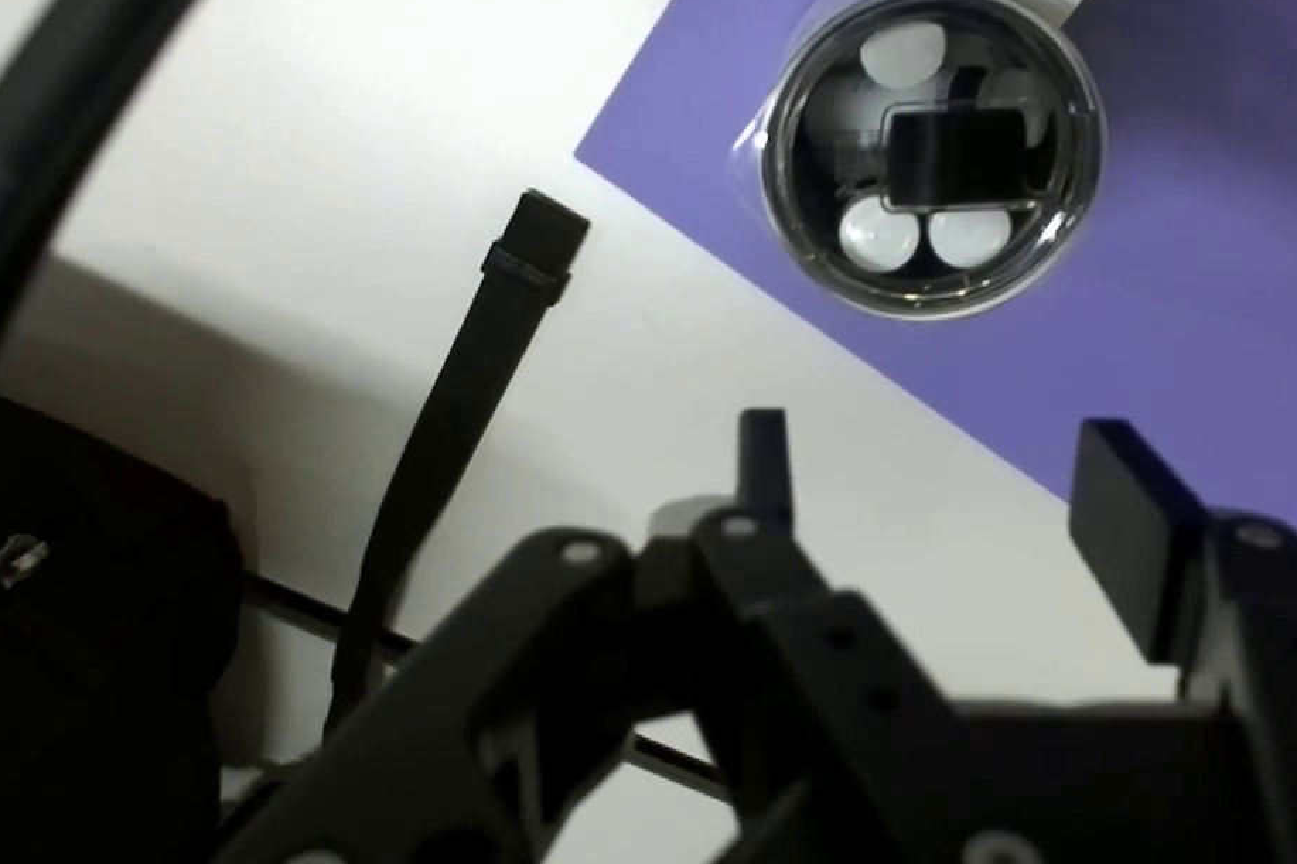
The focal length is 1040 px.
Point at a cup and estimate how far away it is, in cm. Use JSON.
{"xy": [935, 119], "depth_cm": 26.2}
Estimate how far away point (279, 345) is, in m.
0.413
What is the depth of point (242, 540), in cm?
45.5
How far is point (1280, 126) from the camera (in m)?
0.347
